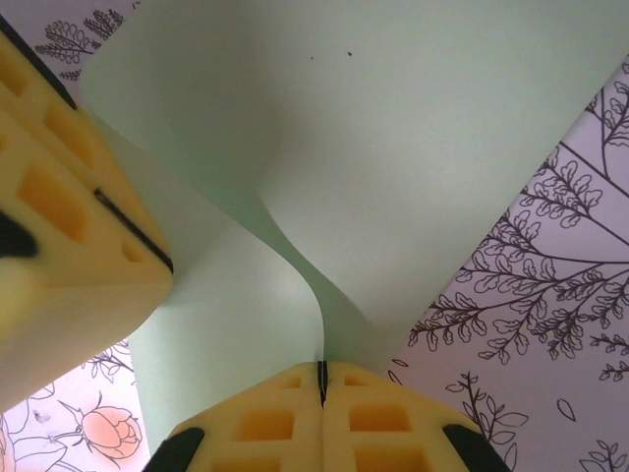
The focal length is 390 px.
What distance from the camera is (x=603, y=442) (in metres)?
0.08

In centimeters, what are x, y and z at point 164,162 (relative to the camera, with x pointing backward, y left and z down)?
(-9.7, 3.9, -1.8)

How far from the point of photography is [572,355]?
84 millimetres

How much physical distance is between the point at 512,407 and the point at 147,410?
0.308 ft

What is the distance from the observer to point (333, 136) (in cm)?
8.8

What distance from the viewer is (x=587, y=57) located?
7.8 centimetres

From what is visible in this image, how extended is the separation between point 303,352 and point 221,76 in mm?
70

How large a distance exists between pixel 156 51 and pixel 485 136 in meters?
0.08

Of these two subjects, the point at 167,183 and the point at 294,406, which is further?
the point at 167,183

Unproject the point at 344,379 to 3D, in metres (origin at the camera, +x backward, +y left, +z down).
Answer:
(-0.081, -0.006, 0.030)

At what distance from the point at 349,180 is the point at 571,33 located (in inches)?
2.14

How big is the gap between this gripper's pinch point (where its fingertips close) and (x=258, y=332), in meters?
0.02

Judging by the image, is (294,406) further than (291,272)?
No

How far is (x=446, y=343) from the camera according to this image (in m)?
0.09

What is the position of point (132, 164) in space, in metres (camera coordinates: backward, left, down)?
(-0.099, 0.048, -0.018)

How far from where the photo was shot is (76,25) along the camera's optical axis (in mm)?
99

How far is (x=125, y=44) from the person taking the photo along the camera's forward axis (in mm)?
96

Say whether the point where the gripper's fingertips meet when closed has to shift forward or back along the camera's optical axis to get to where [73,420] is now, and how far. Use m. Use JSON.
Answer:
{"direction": "forward", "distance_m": 0.018}

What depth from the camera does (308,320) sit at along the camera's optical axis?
0.09 m

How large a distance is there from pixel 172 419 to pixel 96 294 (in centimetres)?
7.2

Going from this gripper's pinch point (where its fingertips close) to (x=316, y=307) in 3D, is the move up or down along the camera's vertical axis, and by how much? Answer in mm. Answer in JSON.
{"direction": "up", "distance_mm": 19}

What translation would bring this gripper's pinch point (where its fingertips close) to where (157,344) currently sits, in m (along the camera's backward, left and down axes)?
(-0.008, 0.044, -0.007)

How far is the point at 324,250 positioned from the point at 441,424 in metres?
0.04

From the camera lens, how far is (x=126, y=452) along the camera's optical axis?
109 mm
